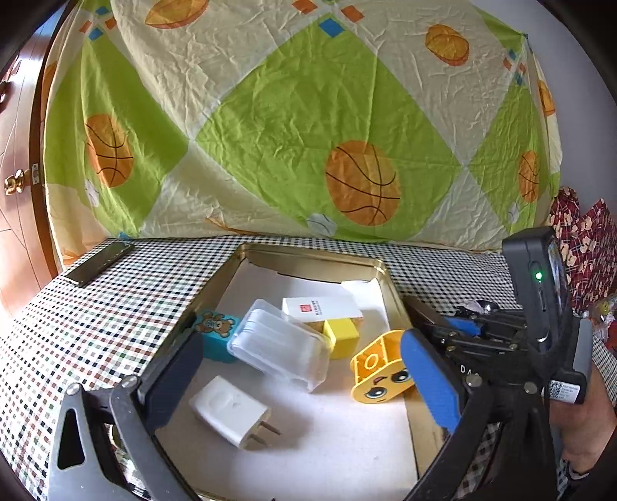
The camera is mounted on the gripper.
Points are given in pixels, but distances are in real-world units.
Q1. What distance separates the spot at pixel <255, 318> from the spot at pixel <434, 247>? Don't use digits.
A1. forty-seven centimetres

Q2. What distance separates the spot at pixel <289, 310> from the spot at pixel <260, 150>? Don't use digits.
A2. twenty-eight centimetres

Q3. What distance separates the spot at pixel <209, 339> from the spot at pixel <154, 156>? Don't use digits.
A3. thirty-seven centimetres

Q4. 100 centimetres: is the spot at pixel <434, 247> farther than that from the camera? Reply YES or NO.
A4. NO

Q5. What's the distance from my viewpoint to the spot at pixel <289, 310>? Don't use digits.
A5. twenty-three centimetres

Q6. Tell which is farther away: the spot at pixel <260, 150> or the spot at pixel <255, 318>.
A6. the spot at pixel <260, 150>

